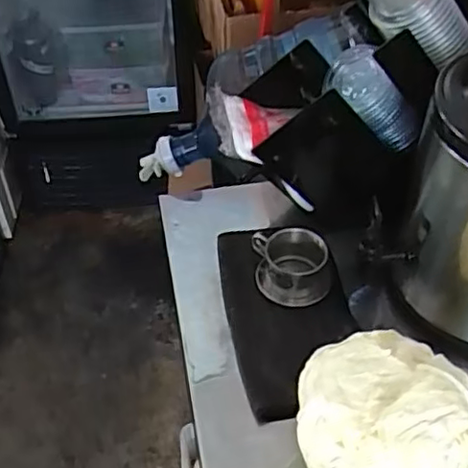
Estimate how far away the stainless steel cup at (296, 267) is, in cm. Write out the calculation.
Edge pixels: (254, 272), (331, 272)
Actual size ≈ 9.3 cm
Size in the image = 331 - 254 = 77 px
Focal length ≈ 630 px
Depth = focal length * actual size / size in the image = 630 * 9.3 / 77 = 76.1 cm
